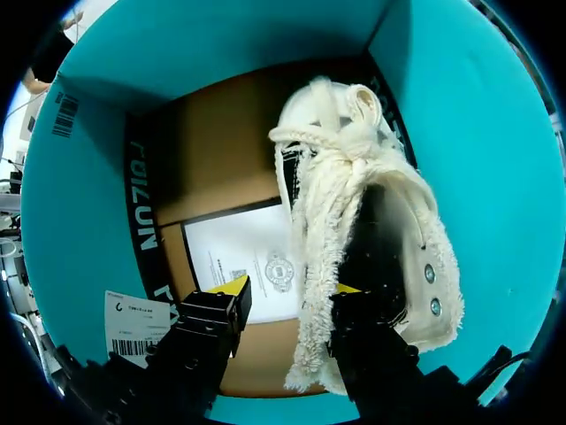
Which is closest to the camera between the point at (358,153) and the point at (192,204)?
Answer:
point at (358,153)
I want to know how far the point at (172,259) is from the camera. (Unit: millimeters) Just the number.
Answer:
166
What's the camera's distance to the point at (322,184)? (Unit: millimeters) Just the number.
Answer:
80
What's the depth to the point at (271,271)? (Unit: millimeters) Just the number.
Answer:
158
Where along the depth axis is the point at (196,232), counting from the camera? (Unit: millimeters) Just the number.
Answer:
164
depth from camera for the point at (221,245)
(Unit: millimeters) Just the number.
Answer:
162
